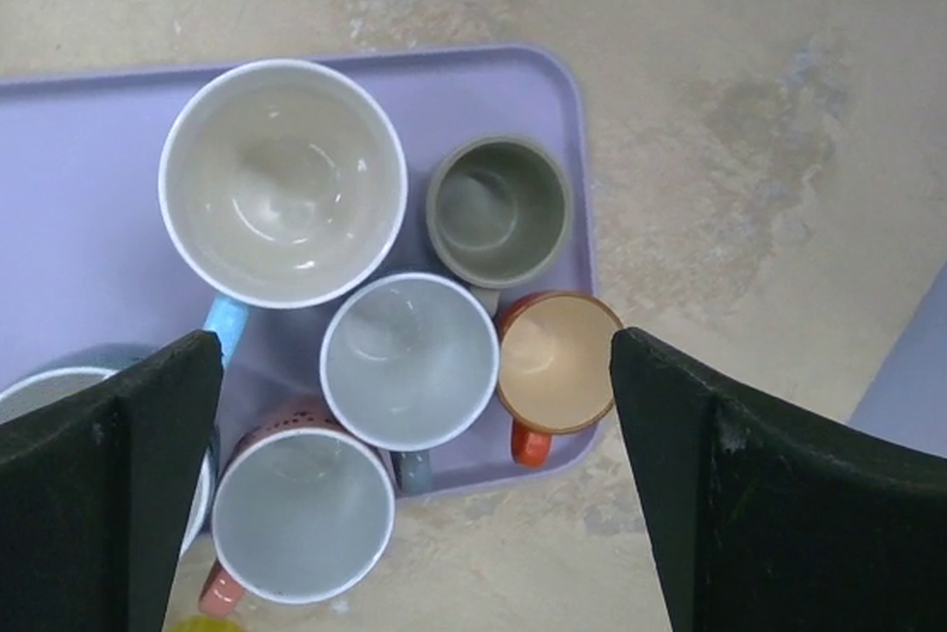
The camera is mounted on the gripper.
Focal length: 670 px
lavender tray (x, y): column 36, row 193
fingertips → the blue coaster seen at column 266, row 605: not visible
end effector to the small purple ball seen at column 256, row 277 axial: not found
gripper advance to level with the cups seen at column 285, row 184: 5.9 inches
